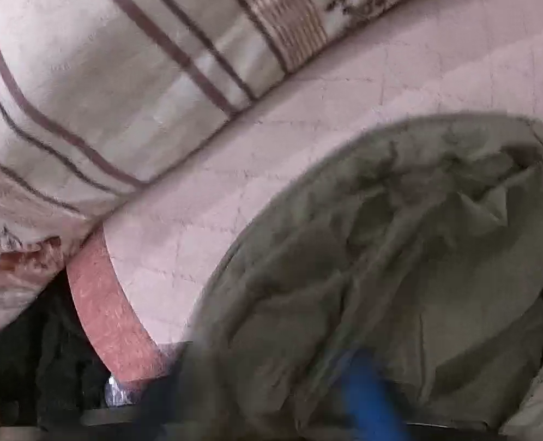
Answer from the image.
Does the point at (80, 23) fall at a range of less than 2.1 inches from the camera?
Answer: Nope
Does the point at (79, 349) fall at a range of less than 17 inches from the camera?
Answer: Yep
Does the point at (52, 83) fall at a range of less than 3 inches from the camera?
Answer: Nope
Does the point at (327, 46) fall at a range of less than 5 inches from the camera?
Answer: Nope
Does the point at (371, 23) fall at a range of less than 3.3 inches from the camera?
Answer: Nope
